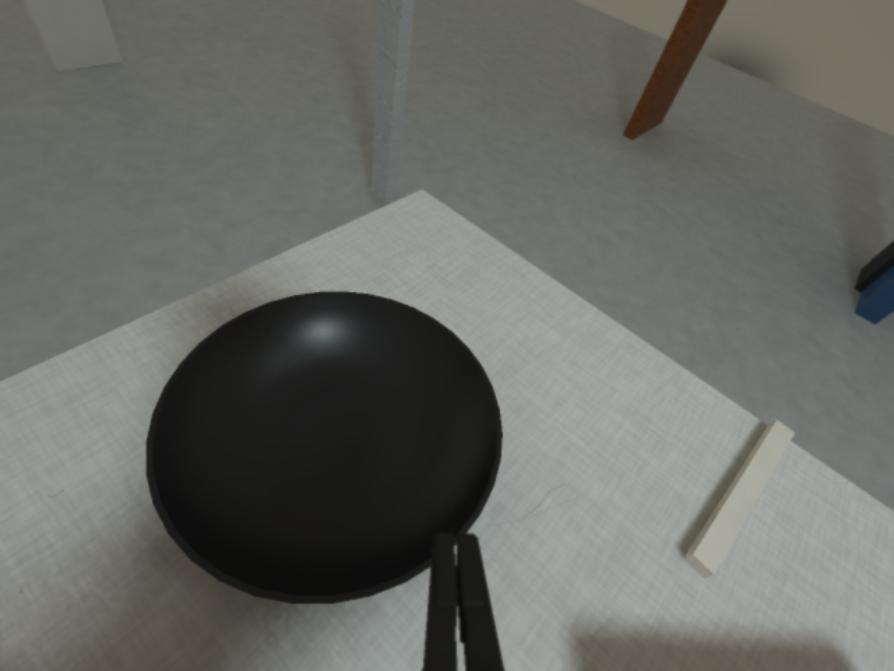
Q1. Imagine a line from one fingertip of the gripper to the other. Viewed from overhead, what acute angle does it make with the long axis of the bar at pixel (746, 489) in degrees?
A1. 43

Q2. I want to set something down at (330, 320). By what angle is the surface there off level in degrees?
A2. 47

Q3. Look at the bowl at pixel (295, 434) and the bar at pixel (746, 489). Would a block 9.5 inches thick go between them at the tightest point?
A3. Nope

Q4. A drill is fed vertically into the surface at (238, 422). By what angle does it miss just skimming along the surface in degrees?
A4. 62

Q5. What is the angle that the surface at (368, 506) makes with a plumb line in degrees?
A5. 89

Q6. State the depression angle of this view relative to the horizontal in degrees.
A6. 49

